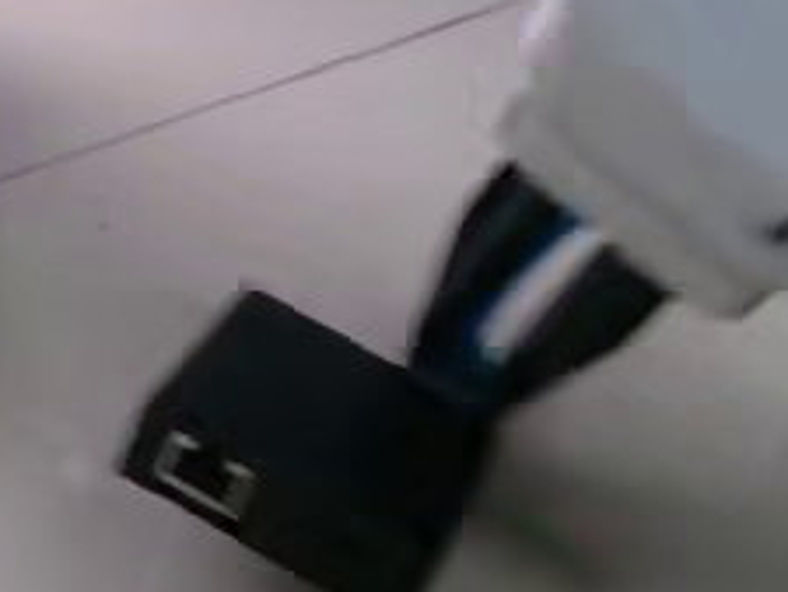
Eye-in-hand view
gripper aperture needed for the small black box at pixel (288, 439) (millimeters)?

52 millimeters.

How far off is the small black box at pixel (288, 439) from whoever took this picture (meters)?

0.226 meters.

